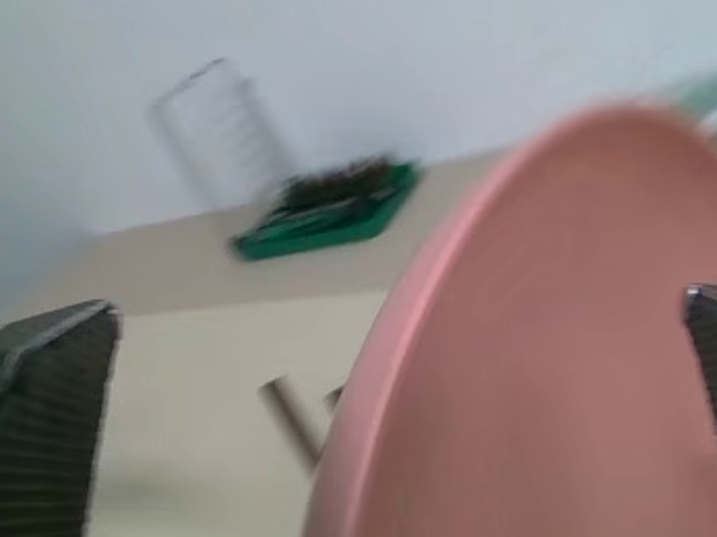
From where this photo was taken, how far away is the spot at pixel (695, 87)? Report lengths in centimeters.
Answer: 58.2
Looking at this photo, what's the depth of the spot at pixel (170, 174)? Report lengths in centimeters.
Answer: 85.6
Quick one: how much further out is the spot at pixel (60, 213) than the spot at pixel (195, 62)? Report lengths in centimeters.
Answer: 18.6
